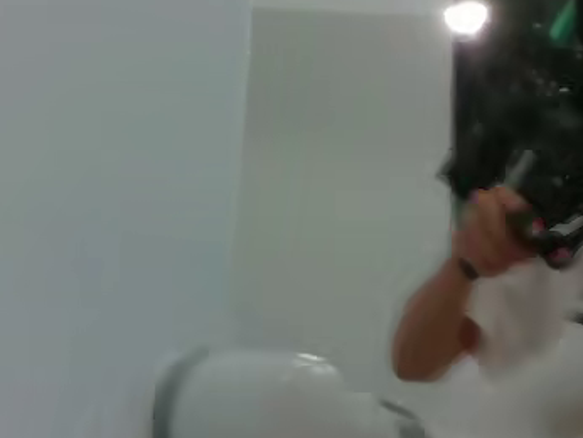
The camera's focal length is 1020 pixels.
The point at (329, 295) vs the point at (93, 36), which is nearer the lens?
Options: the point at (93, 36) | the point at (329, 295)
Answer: the point at (93, 36)
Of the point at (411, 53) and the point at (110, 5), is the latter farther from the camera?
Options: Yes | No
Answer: No
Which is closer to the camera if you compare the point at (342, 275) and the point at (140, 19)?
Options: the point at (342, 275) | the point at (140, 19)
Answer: the point at (140, 19)
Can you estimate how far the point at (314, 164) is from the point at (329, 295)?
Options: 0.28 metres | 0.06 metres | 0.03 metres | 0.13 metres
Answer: 0.28 metres
